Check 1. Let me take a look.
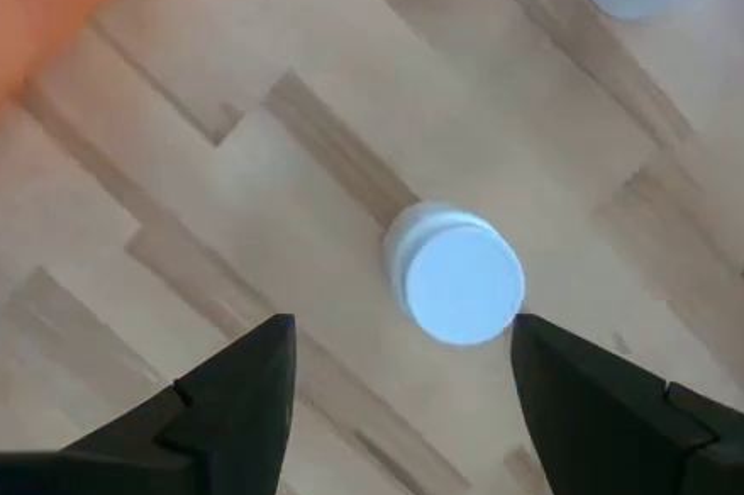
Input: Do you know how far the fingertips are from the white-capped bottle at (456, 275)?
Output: 0.05 m
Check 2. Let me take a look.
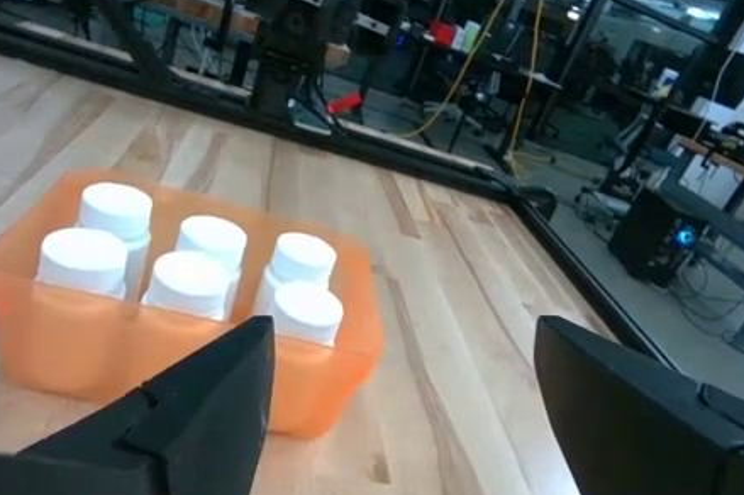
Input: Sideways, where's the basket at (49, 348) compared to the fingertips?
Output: 0.15 m left
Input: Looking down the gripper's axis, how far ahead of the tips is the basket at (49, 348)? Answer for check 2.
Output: 0.12 m
